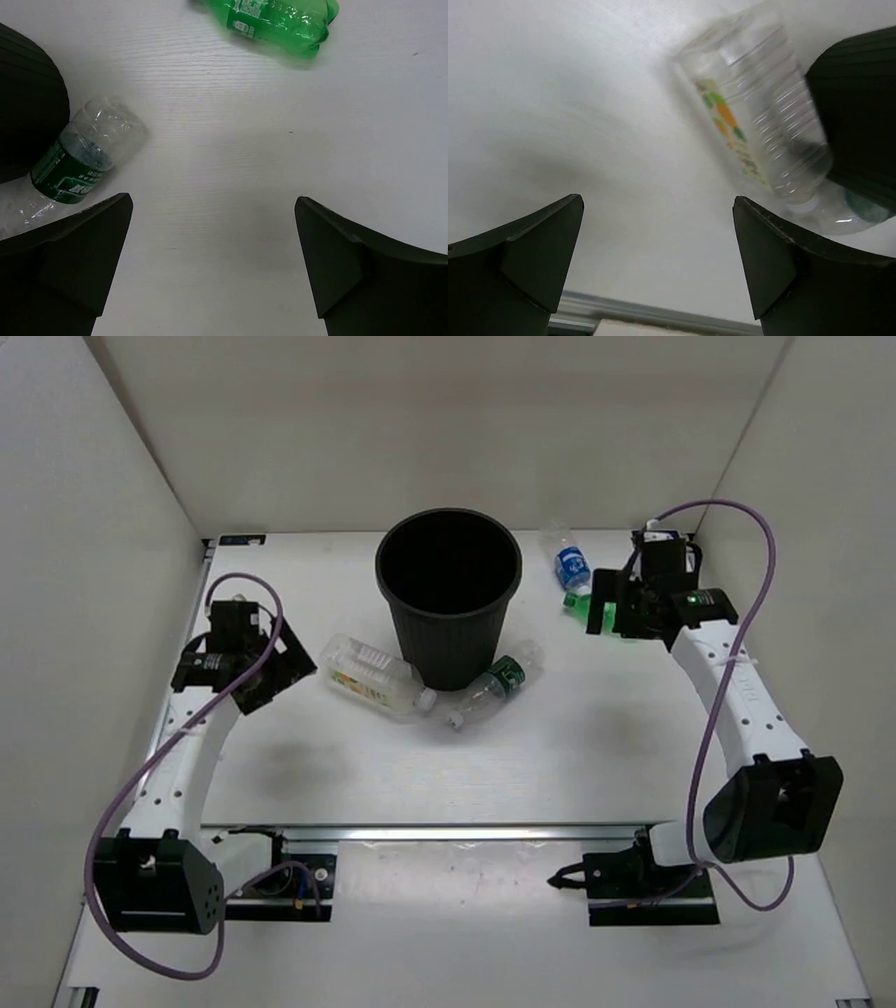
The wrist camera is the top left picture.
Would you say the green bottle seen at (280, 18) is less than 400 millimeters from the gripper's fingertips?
Yes.
